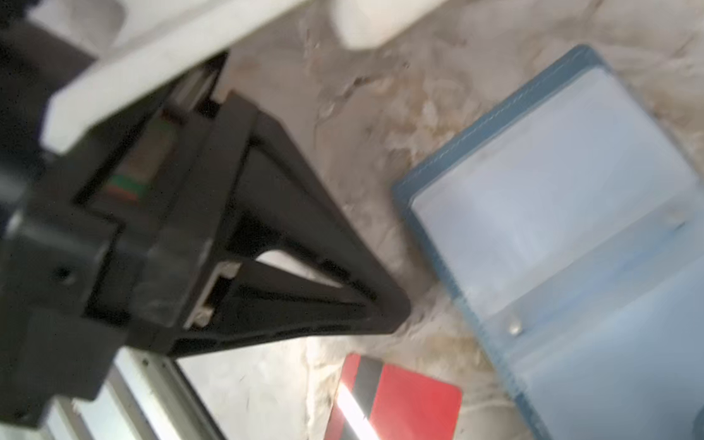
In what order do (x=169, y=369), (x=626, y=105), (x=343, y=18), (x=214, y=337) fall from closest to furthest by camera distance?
(x=343, y=18) < (x=214, y=337) < (x=626, y=105) < (x=169, y=369)

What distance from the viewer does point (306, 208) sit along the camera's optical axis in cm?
12.8

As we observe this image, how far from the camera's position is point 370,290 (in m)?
0.145

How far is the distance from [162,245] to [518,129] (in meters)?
0.152

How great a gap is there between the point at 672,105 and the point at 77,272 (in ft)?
0.664

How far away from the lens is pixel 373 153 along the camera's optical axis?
8.28 inches

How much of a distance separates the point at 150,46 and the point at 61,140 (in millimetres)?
28

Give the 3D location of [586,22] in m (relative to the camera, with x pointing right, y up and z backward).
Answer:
(0.106, 0.082, -0.184)

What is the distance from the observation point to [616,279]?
0.489ft

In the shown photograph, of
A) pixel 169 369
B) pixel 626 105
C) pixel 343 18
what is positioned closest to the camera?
pixel 343 18

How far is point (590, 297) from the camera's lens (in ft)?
0.496

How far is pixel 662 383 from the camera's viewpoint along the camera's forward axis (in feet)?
0.437

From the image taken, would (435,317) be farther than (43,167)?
Yes

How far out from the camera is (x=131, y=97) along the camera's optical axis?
0.317 ft

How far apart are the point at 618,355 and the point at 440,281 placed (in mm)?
75

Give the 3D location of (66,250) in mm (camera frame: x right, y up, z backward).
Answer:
(-49, -6, -85)

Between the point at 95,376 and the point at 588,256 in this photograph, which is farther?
the point at 588,256

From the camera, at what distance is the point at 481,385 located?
162 millimetres

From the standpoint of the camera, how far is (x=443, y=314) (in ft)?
0.576

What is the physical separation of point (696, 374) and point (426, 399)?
102 millimetres

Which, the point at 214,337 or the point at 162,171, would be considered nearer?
the point at 162,171

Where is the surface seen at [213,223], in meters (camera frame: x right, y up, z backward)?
(-0.027, -0.001, -0.094)

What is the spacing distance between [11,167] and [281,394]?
5.24 inches
